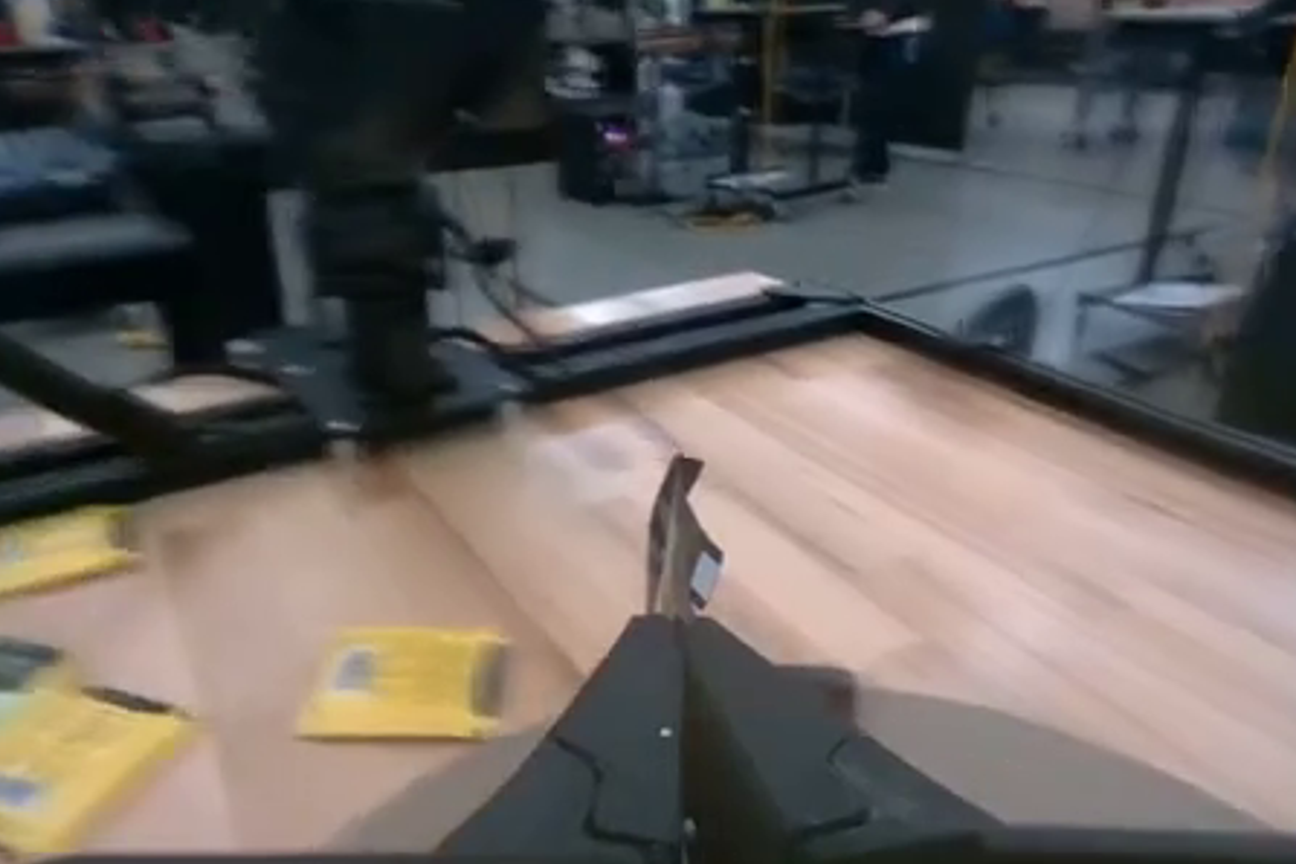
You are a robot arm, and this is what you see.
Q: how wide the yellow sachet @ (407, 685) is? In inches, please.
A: 2.9
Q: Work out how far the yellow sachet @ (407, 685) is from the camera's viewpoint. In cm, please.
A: 36.8
